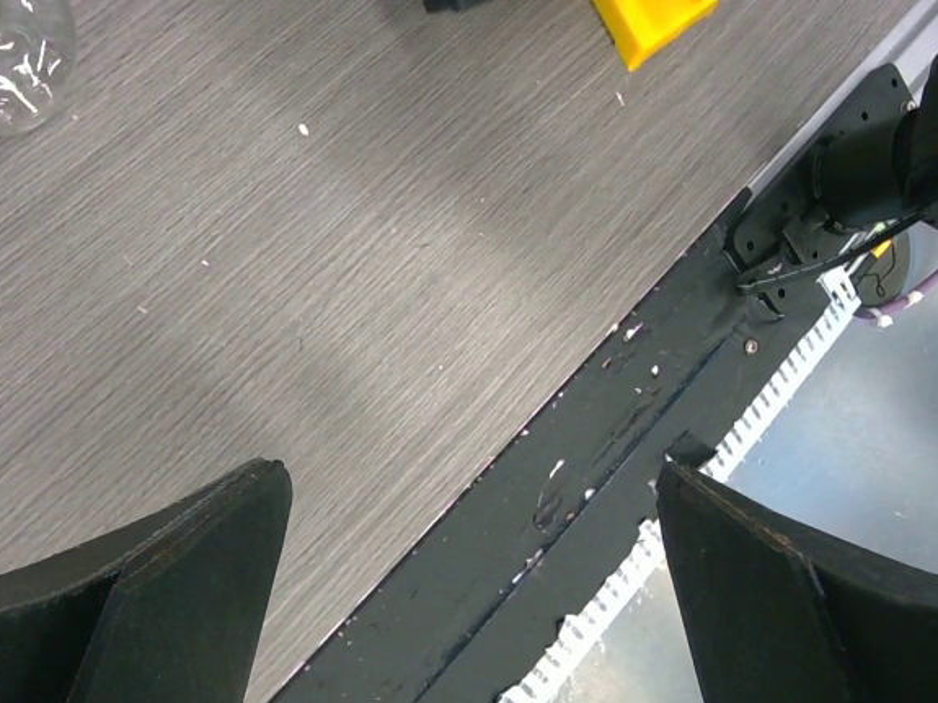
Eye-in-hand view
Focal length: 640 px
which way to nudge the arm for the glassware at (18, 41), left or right left
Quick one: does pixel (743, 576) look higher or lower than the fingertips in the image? lower
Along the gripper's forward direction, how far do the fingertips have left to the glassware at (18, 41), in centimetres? 16.2 cm
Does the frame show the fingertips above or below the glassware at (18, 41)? below
